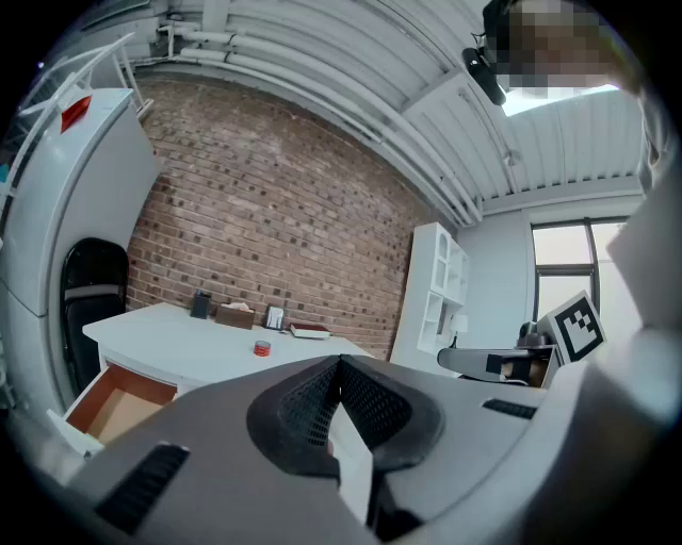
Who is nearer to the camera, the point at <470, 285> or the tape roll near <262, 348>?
The tape roll near <262, 348> is nearer.
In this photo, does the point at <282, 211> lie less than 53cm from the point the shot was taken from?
no
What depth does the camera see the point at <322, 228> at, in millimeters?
About 1144mm.
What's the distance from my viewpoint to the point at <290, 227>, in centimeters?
It's 103.0cm away.
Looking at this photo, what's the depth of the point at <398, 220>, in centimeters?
It's roughly 154.8cm from the lens.
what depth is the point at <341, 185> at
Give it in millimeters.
I'd estimate 1230mm.
